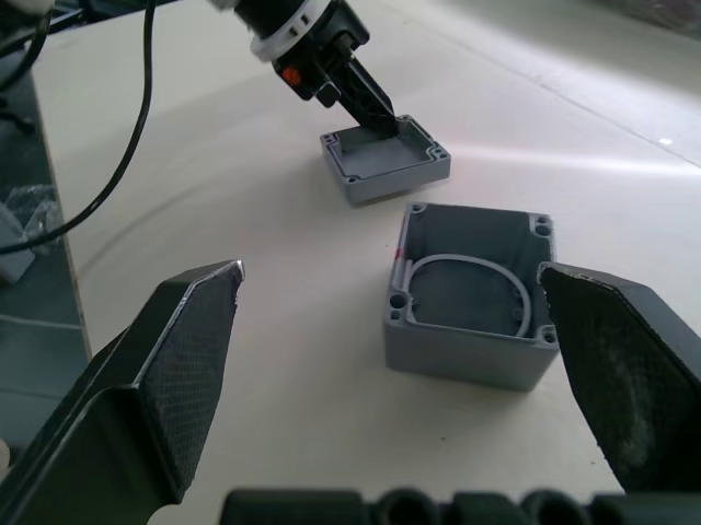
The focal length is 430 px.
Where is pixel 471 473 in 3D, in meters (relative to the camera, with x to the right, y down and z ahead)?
(0.049, 0.088, 0.174)

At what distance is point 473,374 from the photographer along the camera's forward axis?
0.19 m

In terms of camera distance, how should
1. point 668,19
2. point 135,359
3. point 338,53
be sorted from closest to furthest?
point 135,359 < point 338,53 < point 668,19

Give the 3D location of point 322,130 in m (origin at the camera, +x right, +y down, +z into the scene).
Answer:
(-0.023, -0.104, 0.351)

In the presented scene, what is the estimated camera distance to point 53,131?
1.285ft

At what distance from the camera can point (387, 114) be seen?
1.017 feet

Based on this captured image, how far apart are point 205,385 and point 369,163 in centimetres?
24.2

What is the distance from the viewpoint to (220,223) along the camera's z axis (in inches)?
11.41

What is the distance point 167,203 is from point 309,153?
4.38 inches

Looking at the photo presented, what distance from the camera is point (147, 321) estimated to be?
0.228ft

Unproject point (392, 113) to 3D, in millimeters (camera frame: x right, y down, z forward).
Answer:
(30, -106, 312)

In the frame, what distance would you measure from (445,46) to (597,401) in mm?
438

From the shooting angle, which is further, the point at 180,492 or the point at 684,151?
the point at 684,151

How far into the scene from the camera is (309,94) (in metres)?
0.30

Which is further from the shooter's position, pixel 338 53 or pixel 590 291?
pixel 338 53

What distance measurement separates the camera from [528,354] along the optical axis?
169mm

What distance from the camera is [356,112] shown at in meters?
0.31

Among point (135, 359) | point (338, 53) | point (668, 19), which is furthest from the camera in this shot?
point (668, 19)

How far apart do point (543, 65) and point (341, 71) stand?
0.22 meters

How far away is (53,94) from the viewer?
0.44m

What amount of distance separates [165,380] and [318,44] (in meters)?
0.26

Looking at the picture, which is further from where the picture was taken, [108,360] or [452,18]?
[452,18]

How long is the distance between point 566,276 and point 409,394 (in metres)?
0.12
